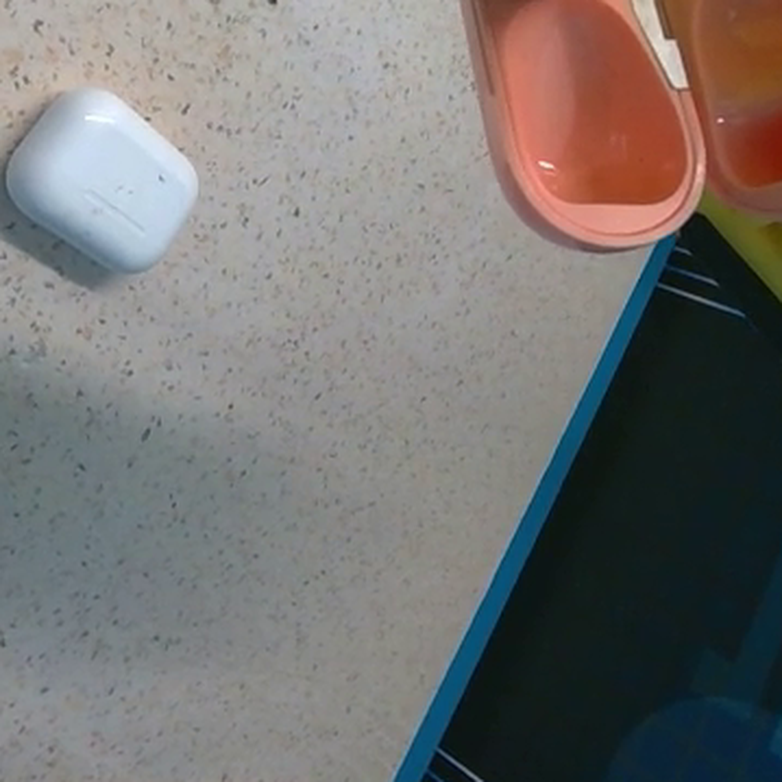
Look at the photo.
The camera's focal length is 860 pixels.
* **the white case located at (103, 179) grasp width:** 5.5 centimeters
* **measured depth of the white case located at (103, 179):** 25.3 centimeters
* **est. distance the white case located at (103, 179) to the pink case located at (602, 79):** 19.7 centimeters
